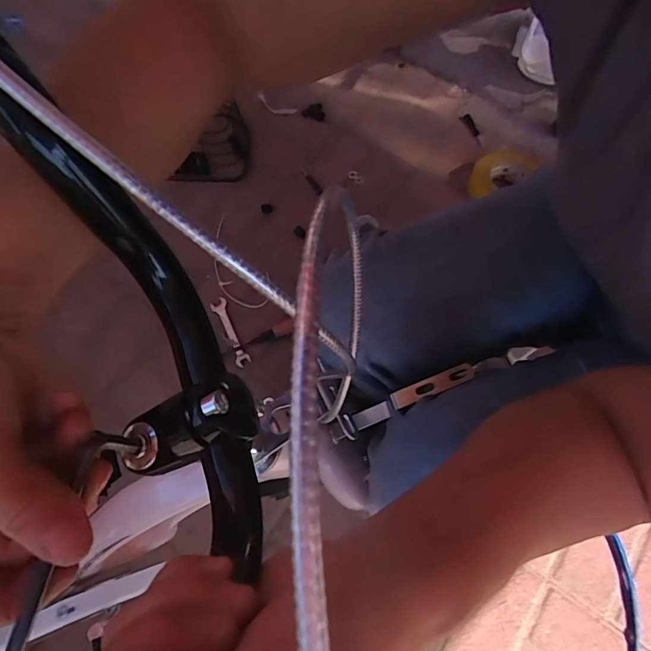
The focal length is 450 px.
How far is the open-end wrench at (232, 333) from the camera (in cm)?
87.7
